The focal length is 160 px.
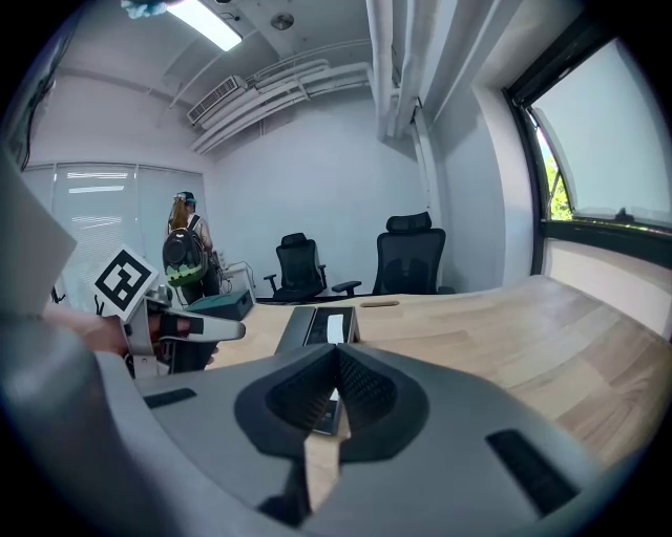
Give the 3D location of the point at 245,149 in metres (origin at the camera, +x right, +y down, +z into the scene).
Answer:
(-1.337, -1.716, 1.843)

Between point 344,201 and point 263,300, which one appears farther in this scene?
point 263,300

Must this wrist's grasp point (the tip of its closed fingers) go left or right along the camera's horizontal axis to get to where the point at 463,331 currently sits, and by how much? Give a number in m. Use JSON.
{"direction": "right", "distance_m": 0.268}

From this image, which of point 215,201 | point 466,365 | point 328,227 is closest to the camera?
point 466,365

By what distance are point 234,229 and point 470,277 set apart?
9.420ft

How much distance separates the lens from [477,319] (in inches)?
10.87

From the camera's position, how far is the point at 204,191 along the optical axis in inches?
76.75

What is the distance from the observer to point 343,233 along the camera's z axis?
71.49 inches

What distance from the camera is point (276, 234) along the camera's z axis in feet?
6.540

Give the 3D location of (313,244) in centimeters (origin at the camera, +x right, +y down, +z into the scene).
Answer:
(-27.2, -24.9, 191.3)

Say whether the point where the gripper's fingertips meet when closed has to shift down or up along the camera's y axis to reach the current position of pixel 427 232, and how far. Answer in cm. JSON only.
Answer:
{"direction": "up", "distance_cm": 28.1}

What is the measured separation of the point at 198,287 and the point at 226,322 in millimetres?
1348

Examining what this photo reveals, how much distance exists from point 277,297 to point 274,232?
0.955 meters

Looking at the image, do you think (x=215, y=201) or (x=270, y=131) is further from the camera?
(x=215, y=201)

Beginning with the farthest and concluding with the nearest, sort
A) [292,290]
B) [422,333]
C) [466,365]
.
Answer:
[292,290] → [422,333] → [466,365]

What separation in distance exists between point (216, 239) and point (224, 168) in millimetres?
1158

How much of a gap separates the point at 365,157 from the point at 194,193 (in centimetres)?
248.6

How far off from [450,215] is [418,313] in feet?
4.517

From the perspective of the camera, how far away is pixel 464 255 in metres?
1.100

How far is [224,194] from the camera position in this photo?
2.041 metres

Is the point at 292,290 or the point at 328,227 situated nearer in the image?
the point at 292,290

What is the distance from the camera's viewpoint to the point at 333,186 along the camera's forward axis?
172.1cm

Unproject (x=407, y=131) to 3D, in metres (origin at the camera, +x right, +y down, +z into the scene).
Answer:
(0.769, -1.425, 1.300)

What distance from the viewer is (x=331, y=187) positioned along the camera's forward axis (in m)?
1.729

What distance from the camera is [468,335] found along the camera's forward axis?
0.244 meters

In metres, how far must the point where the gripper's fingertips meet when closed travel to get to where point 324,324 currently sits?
0.147

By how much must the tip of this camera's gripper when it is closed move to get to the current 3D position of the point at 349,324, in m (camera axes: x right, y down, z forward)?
(0.028, 0.040, 0.131)
